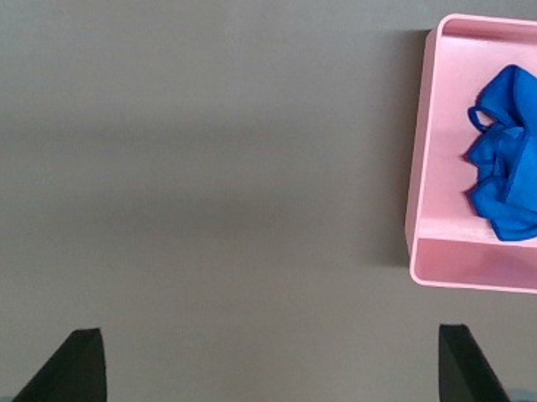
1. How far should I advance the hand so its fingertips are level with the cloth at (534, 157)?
38.2 centimetres
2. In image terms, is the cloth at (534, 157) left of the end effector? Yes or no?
no
